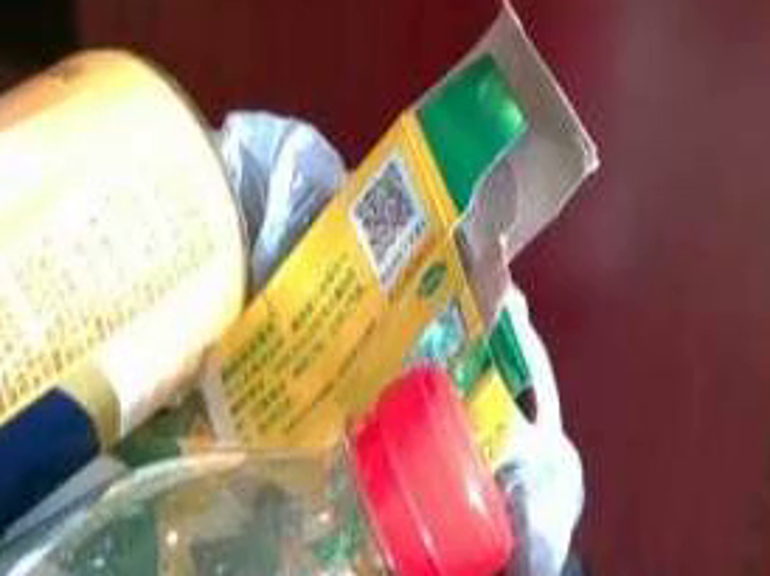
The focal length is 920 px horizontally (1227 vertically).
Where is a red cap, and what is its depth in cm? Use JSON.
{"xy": [436, 507], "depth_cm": 16.4}
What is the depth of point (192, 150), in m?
0.218
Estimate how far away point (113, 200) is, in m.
0.201
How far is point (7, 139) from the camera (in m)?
0.195
